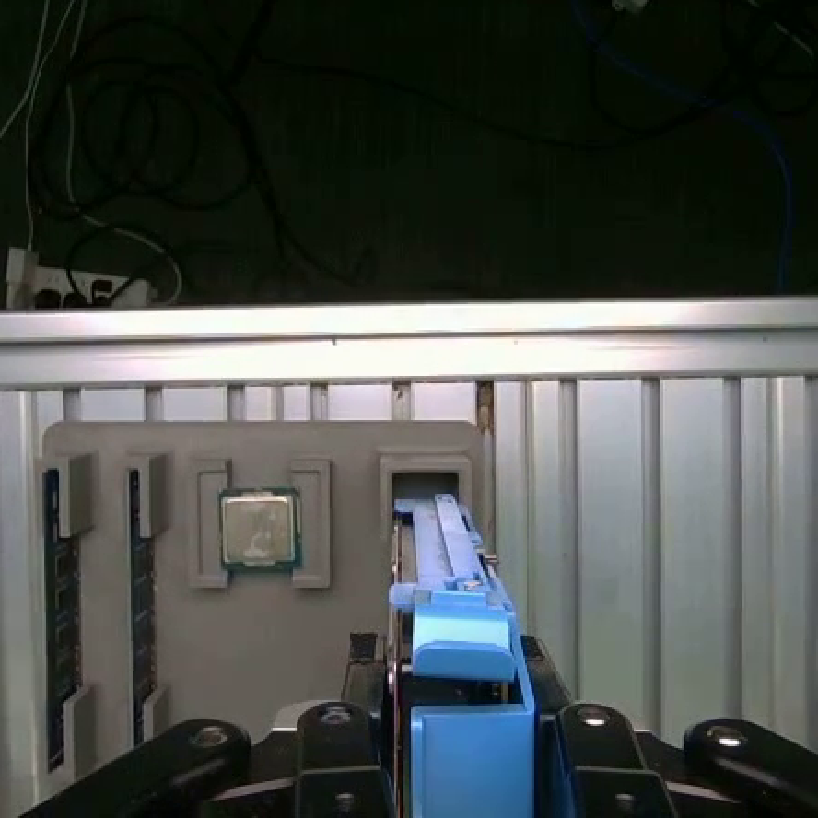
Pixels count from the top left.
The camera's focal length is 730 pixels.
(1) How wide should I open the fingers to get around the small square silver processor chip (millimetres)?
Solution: 34 millimetres
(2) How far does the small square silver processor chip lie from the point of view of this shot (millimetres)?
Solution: 328 millimetres
